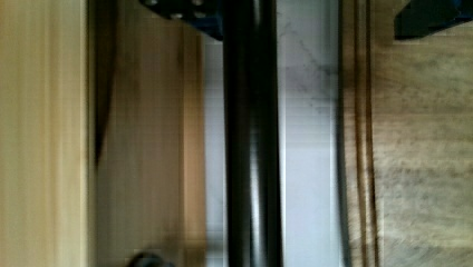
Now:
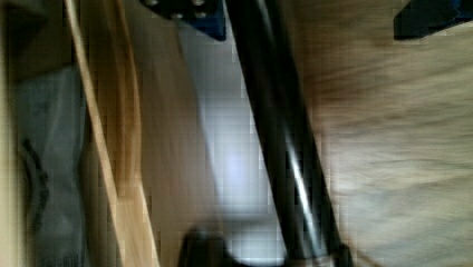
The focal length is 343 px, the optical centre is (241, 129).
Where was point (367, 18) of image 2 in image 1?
[447, 65]
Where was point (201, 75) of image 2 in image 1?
hidden
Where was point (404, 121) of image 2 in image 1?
[463, 181]
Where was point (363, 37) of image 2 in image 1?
[438, 83]
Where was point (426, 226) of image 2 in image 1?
out of view
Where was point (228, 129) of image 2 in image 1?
hidden
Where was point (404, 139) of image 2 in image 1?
[459, 199]
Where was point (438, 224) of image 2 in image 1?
out of view
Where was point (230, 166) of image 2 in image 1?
hidden
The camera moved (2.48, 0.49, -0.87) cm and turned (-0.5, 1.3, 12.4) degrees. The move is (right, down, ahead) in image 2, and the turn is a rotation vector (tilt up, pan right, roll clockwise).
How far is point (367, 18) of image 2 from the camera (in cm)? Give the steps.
Match in image 1: (447, 65)
Lens distortion: small
Without the rotation = (447, 65) rotated by (0.5, -1.3, -12.4) degrees = (418, 21)
Parallax in x = 418 - 367 = 51 px
Pixels from centre = 418 - 241 = 177 px
Depth = (focal length · move right - pixels from centre · move ahead) / parallax = (343 · 2.48 - 177 · (-0.87)) / 51 = (850.64 - (-153.99)) / 51 = 1004.63 / 51 = 19.7 cm
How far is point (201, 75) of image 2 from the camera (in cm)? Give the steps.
Match in image 1: hidden, so can't triangulate
Estimated depth ≈ 21.2 cm
